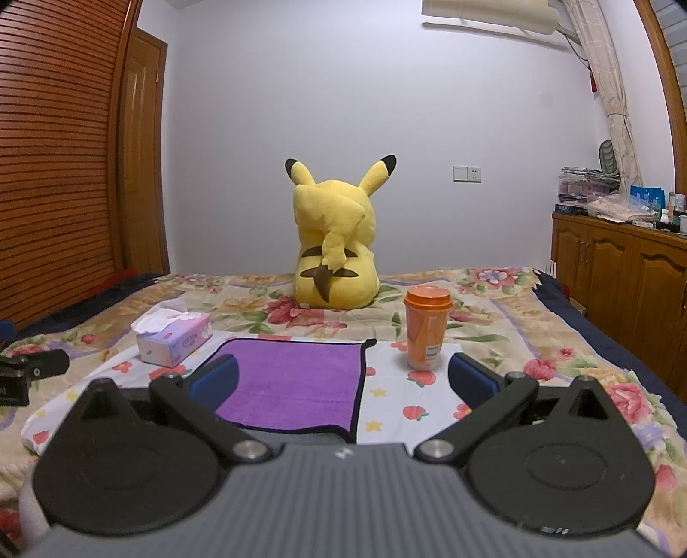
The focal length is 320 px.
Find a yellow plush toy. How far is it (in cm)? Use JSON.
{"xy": [335, 216], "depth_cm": 79.3}
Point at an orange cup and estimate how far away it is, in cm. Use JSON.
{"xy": [428, 304], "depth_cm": 48.8}
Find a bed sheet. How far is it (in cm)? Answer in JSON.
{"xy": [499, 322], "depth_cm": 73.2}
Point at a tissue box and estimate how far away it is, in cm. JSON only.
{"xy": [165, 347], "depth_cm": 50.4}
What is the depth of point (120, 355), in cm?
52.8
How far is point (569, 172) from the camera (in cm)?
143.8
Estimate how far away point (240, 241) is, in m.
1.930
